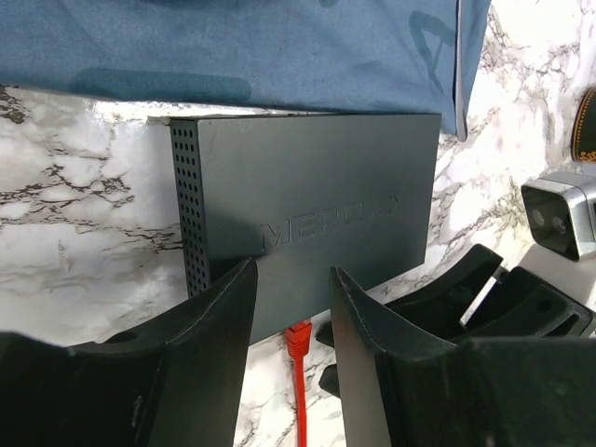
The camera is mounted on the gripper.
Checking point (320, 32) against point (77, 56), the one with less depth is point (77, 56).
Measured in 3D, the distance from point (231, 120) to point (546, 223) is 7 inches.
The camera is separated from point (301, 15) by 6 inches.
